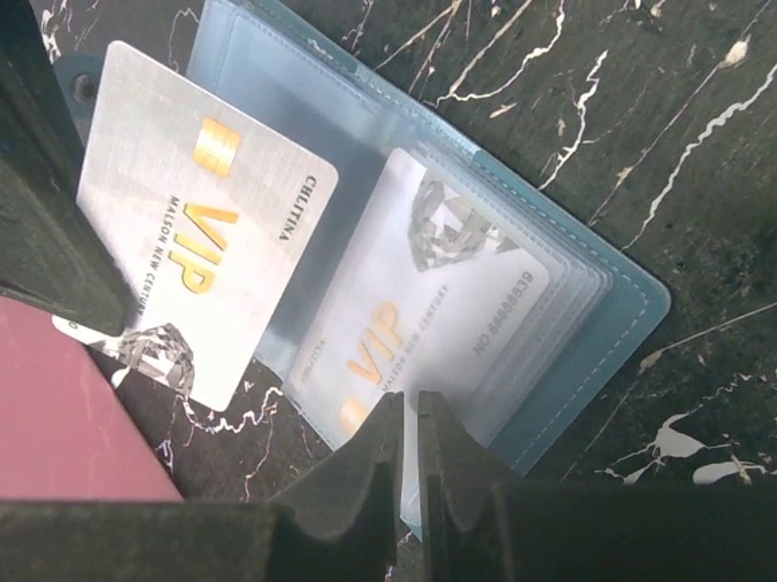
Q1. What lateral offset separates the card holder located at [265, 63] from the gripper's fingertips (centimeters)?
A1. 4 left

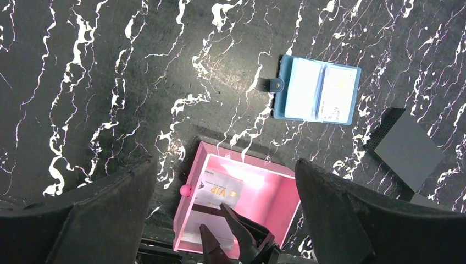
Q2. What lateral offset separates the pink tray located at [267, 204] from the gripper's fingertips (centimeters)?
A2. 7 right

